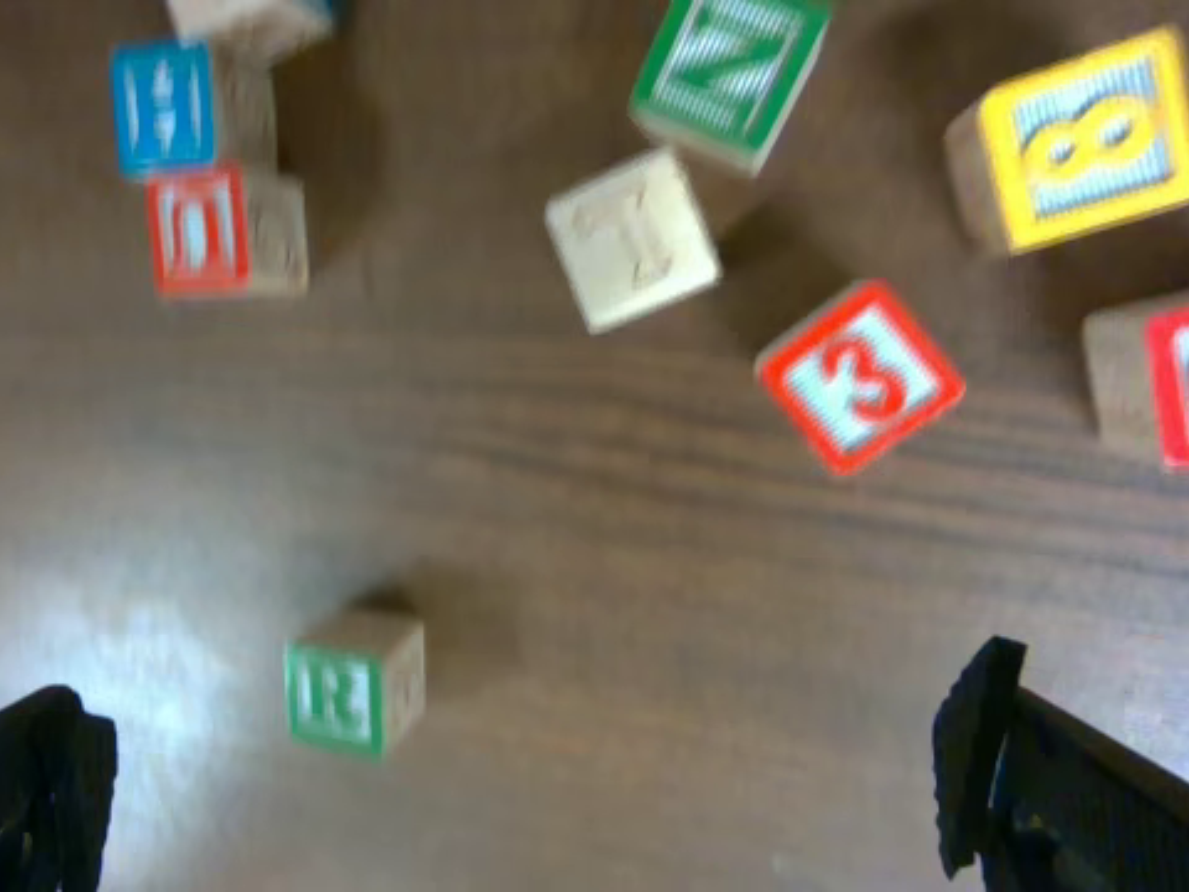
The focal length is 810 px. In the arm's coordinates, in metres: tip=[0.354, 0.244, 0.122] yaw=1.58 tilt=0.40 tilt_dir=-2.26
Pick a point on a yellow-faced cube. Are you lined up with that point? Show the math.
Yellow-faced cube: pixel (1076, 144)
Where the gripper would land: (634, 493)
Error right in the picture ≈ 0.083 m
Error up in the picture ≈ 0.079 m
Picture right, in the arm's axes = (cos(yaw), sin(yaw)) = (cos(1.58), sin(1.58)) = (-0.009, 1.000)
Picture up, in the arm's axes = (-sin(yaw), cos(yaw)) = (-1.000, -0.009)
Move = error right · picture right + error up · picture up = 0.083 · (-0.009, 1.000) + 0.079 · (-1.000, -0.009) = (-0.080, 0.082) m
Goal = tip + move = (0.354, 0.244) + (-0.080, 0.082) = (0.274, 0.326) m
Length of the move = √((-0.080)² + 0.082²) = 0.115 m
Lined up (within 0.02 m)? 0.115 ≥ 0.02, so no
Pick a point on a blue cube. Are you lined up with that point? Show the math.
Blue cube: pixel (196, 100)
Where the gripper would land: (634, 493)
Error right in the picture ≈ -0.108 m
Error up in the picture ≈ 0.100 m
Picture right, in the arm's axes = (cos(yaw), sin(yaw)) = (cos(1.58), sin(1.58)) = (-0.009, 1.000)
Picture up, in the arm's axes = (-sin(yaw), cos(yaw)) = (-1.000, -0.009)
Move = error right · picture right + error up · picture up = -0.108 · (-0.009, 1.000) + 0.100 · (-1.000, -0.009) = (-0.099, -0.109) m
Goal = tip + move = (0.354, 0.244) + (-0.099, -0.109) = (0.255, 0.135) m
Length of the move = √((-0.099)² + (-0.109)²) = 0.147 m
Lined up (within 0.02 m)? 0.147 ≥ 0.02, so no
